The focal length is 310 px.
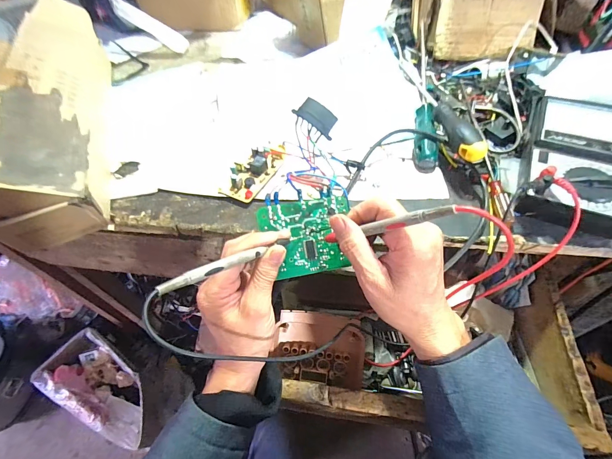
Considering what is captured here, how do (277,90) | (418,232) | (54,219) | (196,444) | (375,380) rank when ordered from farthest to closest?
(277,90) > (375,380) > (54,219) > (196,444) > (418,232)

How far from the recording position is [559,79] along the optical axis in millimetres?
453

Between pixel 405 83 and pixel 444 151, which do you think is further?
pixel 405 83

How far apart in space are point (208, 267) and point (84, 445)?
107.0cm

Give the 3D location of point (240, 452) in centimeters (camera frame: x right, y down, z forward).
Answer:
(-6.2, 21.1, 28.7)

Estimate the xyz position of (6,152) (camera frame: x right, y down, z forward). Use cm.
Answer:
(-31.0, -7.9, 31.2)

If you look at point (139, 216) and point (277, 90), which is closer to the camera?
point (139, 216)

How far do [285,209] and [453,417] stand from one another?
23.5cm

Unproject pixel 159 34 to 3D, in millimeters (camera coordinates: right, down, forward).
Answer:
(-274, -365, 572)

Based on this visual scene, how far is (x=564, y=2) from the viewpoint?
0.490 metres

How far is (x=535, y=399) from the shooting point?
25.5 centimetres

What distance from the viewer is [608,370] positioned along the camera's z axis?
53.7 centimetres

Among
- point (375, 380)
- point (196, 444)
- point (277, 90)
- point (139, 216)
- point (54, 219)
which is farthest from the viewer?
point (277, 90)

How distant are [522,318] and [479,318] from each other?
60 millimetres

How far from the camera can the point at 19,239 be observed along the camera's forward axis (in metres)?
0.309

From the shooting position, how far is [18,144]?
32.5 cm

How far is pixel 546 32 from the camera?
1.460 feet

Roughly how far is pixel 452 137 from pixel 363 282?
21.7cm

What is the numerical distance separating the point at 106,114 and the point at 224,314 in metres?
0.379

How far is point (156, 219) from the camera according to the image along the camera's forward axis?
0.366 metres

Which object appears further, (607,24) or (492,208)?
(607,24)

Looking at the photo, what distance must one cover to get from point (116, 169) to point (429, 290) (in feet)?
1.388

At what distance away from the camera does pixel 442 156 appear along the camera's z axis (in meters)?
0.399
